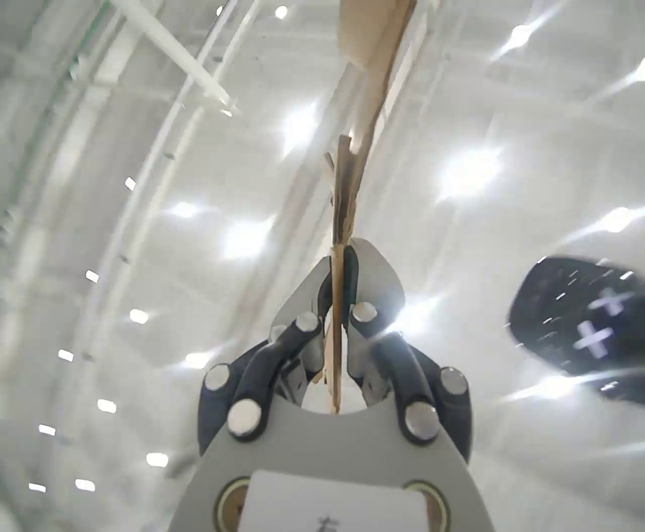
What distance is the surface at <127, 52> from the camera at? A rough figure will do.

12 ft

Hey, which is nearer the camera, the surface at <204, 420> or the surface at <285, 130>?

the surface at <204, 420>

Looking at this photo, what's the depth of the surface at <198, 29>? A rough figure will do.

12 ft

For this image, determine the depth of the surface at <237, 294>. A rough figure will do.

14 ft

camera to the surface at <277, 32> distance pls
A rough figure will do.

13 ft

How far into the scene is the surface at <550, 24>, counting from the camera? A rough figure will do.

9 ft

